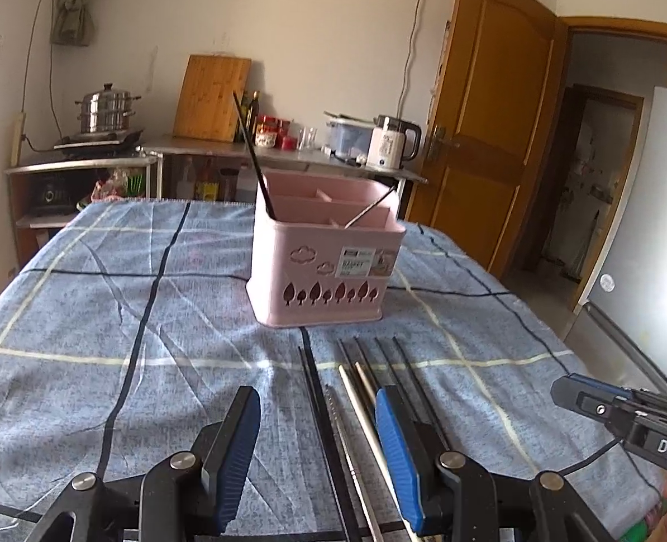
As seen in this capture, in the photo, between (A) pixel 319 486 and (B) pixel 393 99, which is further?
(B) pixel 393 99

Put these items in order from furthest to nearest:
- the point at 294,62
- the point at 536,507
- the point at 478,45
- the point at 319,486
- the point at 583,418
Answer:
1. the point at 294,62
2. the point at 478,45
3. the point at 583,418
4. the point at 319,486
5. the point at 536,507

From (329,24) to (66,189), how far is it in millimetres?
1476

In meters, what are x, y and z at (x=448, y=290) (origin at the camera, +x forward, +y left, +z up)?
(0.500, -0.174, -0.028)

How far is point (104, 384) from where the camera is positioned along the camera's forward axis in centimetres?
22.1

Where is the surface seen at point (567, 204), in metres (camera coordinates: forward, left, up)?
(2.953, -2.444, 0.762)

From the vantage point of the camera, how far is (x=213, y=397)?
0.242 meters

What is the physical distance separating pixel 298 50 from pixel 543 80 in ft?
4.319

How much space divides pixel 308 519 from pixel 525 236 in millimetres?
3337

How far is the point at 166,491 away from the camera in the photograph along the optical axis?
57 millimetres

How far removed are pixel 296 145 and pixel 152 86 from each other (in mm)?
813

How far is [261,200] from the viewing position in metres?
0.335

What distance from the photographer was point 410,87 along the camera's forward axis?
167.8cm

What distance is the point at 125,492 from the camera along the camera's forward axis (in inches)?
2.26

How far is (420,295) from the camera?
46.7 centimetres

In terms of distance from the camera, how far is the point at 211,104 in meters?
1.436

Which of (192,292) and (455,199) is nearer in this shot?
(192,292)

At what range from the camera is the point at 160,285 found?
0.360m

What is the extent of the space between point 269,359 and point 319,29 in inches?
68.64

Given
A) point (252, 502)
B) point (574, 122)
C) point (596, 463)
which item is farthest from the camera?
point (574, 122)

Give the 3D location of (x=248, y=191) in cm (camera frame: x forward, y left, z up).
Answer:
(161.0, 40.9, 39.0)

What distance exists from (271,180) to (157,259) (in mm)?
187

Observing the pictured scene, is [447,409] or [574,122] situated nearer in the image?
[447,409]
